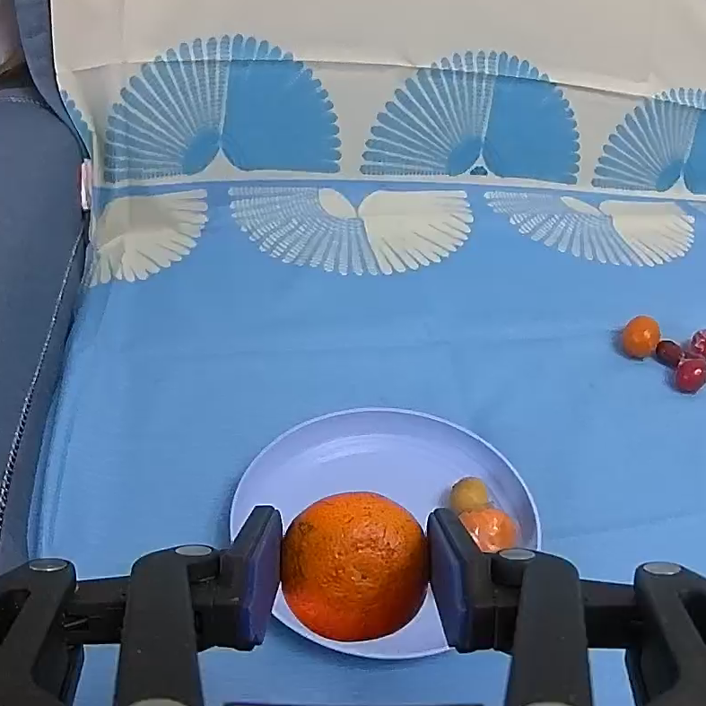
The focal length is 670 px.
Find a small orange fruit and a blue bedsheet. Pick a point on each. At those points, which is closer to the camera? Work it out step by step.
Small orange fruit: pixel (355, 553), depth ≈ 13.2 cm
Blue bedsheet: pixel (529, 354), depth ≈ 59.2 cm
Comparison: 13.2 < 59.2
Closer to the camera: small orange fruit
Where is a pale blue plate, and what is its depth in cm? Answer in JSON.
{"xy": [405, 456], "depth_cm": 48.4}
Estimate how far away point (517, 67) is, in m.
0.727
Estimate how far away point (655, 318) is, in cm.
63.8
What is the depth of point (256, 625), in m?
0.102
